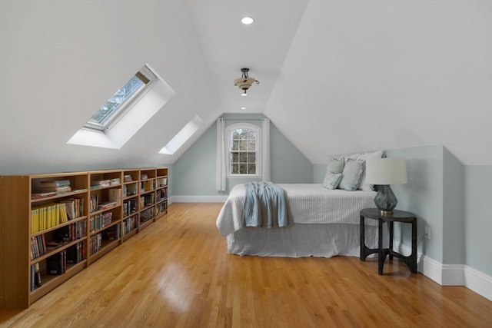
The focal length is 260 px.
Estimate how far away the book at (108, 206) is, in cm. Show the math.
Endpoints: (98, 208), (116, 203)
Physical size ≈ 24.1 cm
Size in pixels = √((116 − 98)² + (208 − 203)²) = 19 px
Depth = focal length × physical size / size in pixels = 260 × 24.1 / 19 = 329.8 cm
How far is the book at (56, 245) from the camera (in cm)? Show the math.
Endpoints: (46, 249), (67, 242)
Physical size ≈ 20.1 cm
Size in pixels = √((67 − 46)² + (249 − 242)²) = 22 px
Depth = focal length × physical size / size in pixels = 260 × 20.1 / 22 = 237.5 cm
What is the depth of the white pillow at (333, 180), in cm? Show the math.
Endpoints: (323, 181), (340, 181)
Physical size ≈ 23.7 cm
Size in pixels = 340 − 323 = 17 px
Depth = focal length × physical size / size in pixels = 260 × 23.7 / 17 = 362.5 cm
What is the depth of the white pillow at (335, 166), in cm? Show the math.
Endpoints: (327, 165), (344, 165)
Physical size ≈ 26.7 cm
Size in pixels = 344 − 327 = 17 px
Depth = focal length × physical size / size in pixels = 260 × 26.7 / 17 = 408.4 cm
